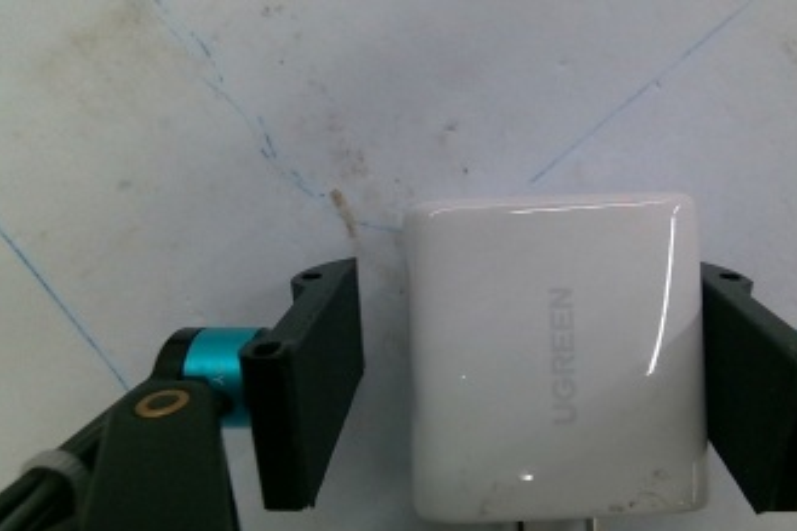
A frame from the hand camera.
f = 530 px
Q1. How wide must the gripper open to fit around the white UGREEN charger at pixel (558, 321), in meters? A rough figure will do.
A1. 0.04 meters.

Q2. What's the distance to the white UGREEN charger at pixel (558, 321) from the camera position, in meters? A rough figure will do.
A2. 0.08 meters.

